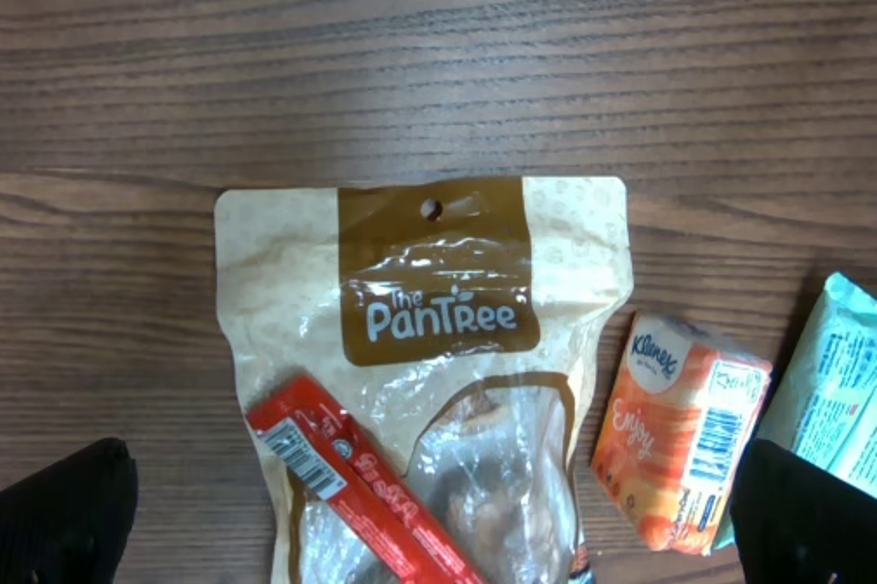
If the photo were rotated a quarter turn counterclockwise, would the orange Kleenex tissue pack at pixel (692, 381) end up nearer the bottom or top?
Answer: Top.
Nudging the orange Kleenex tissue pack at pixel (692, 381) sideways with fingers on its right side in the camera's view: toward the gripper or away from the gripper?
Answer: Toward the gripper.
